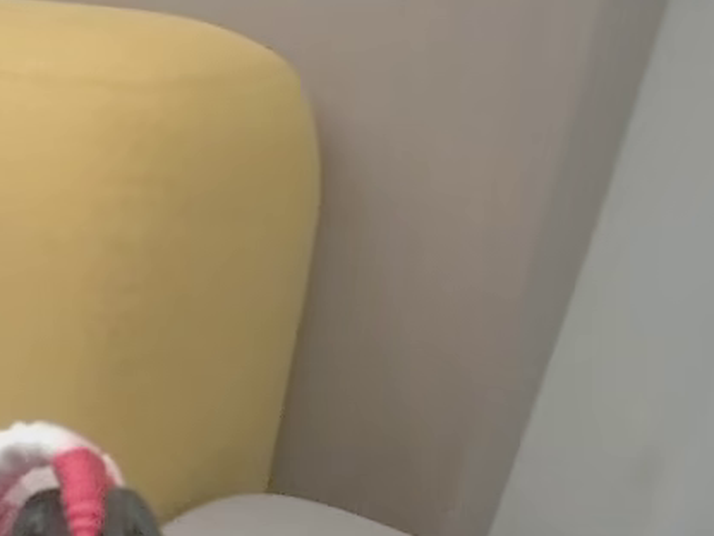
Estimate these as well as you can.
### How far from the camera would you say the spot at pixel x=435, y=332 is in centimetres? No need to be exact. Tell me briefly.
The depth is 83 cm.

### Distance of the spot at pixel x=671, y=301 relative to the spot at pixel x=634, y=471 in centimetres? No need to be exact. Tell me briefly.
Close to 20 cm.

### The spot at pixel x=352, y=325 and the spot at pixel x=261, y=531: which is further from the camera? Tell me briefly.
Looks like the spot at pixel x=352, y=325.

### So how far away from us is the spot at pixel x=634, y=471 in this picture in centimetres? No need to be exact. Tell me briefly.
The depth is 106 cm.

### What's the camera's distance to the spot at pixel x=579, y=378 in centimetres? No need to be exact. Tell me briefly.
106 cm or so.

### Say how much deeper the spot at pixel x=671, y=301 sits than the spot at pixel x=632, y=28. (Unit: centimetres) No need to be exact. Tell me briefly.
My estimate is 16 cm.

